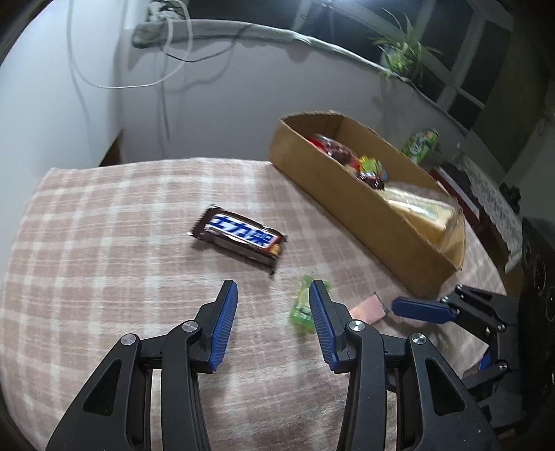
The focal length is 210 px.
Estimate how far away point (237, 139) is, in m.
0.619
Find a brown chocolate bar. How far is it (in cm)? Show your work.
Location: (230, 230)
Edge pixels: (201, 217), (280, 255)
Apparent size = √((280 - 201)² + (255 - 217)²) = 88 px
Actual size ≈ 7.1 cm
Depth = focal length × actual size / apparent size = 210 × 7.1 / 88 = 16.9 cm
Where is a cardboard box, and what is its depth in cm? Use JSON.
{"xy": [390, 237], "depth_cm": 18.0}
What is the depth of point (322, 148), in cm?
24.7
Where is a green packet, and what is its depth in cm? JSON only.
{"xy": [299, 317], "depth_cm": 15.0}
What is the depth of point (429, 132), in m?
0.679
